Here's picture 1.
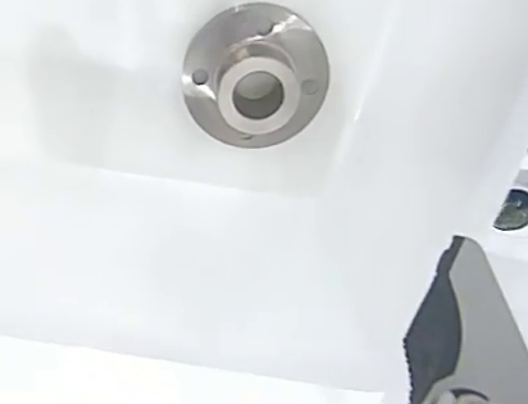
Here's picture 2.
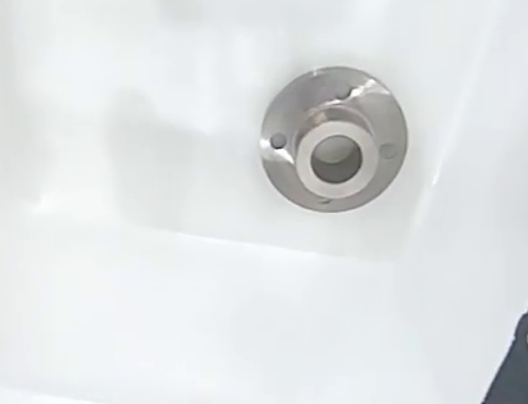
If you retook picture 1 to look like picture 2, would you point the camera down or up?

up

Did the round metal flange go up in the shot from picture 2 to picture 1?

yes

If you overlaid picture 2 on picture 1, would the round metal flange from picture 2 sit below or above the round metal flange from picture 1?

below

